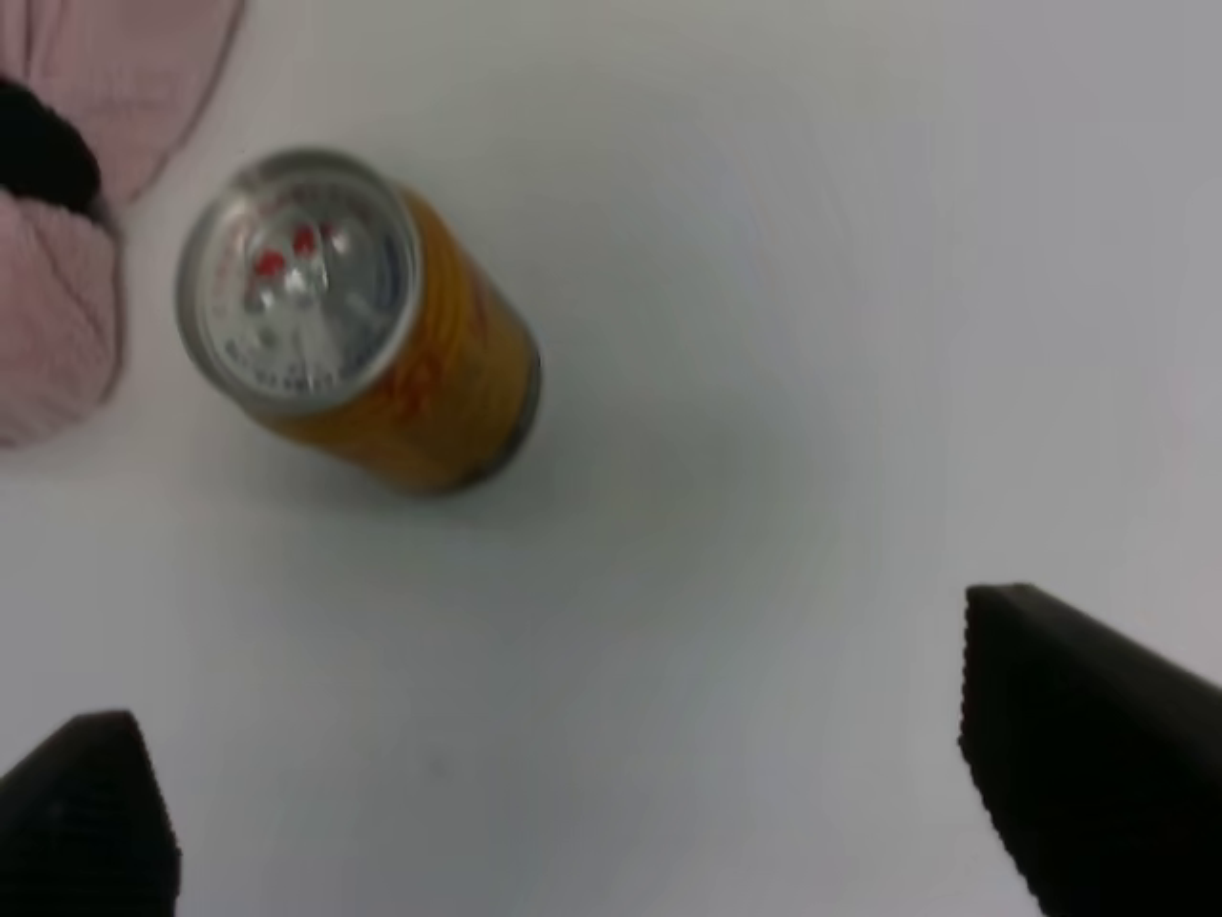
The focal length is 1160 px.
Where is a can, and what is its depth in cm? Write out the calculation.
Position in the image: (337, 310)
Edges: (298, 439), (430, 207)
Size in the image = √((430 − 298)² + (439 − 207)²) = 267 px
Real size ≈ 5.7 cm
Depth = focal length × real size / size in the image = 1160 × 5.7 / 267 = 24.8 cm
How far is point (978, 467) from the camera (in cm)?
29.7
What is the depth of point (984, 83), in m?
0.311
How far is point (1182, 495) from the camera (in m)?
0.284
